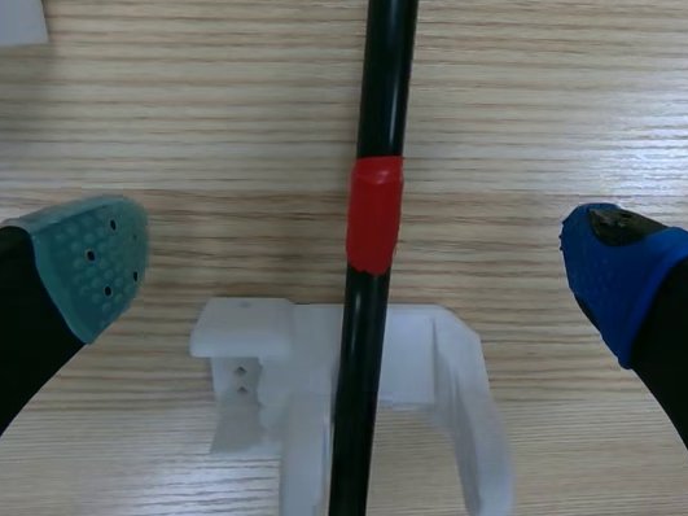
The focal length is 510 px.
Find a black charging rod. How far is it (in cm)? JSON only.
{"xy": [389, 49], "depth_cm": 11.9}
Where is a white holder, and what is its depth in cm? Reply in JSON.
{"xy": [419, 392], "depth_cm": 15.9}
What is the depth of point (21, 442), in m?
0.182
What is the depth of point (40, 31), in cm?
13.2
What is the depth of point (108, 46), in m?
0.136
